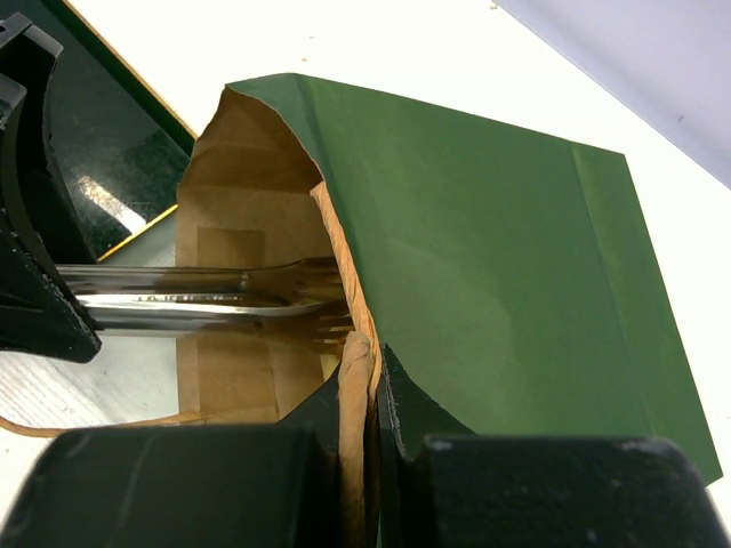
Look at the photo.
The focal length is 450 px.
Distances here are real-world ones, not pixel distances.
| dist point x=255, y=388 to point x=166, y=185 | 0.18 m |
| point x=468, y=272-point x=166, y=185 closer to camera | Point x=468, y=272 |
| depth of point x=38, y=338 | 0.18 m |
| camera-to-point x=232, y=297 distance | 0.23 m |
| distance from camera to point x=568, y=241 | 0.24 m |
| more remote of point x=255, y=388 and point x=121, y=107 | Point x=121, y=107 |
